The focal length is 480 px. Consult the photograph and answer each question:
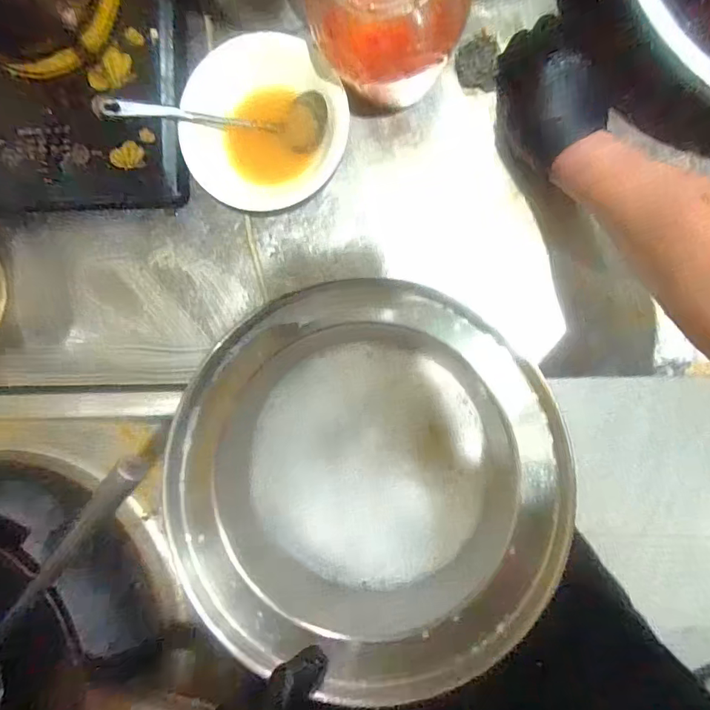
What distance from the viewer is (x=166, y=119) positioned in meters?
0.472

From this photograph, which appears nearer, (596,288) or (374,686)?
(374,686)

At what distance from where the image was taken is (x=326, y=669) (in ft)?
1.094

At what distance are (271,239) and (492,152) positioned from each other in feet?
0.824

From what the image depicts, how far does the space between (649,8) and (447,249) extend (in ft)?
0.822

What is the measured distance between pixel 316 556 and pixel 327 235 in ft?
1.062

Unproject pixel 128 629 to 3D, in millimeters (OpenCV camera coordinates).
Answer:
(-267, 323, 561)

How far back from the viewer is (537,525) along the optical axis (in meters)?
0.343

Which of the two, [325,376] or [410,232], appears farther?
[410,232]

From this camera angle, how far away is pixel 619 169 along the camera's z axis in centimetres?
35.6

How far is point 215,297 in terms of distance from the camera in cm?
53.3

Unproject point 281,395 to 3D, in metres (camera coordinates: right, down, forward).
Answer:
(-0.068, 0.038, 0.440)

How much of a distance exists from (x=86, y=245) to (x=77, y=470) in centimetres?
27.8

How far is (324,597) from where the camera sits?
1.417 feet

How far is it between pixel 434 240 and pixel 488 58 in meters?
0.183

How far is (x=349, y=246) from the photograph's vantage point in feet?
1.673

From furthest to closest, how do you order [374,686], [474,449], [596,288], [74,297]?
[74,297]
[596,288]
[474,449]
[374,686]

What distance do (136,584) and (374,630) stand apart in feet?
1.051

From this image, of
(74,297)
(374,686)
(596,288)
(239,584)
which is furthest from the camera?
(74,297)

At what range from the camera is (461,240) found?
519 millimetres

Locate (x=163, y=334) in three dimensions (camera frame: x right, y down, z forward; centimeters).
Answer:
(-22.5, -2.4, 55.8)

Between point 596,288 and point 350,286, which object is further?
point 596,288

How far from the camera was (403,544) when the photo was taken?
0.440 meters
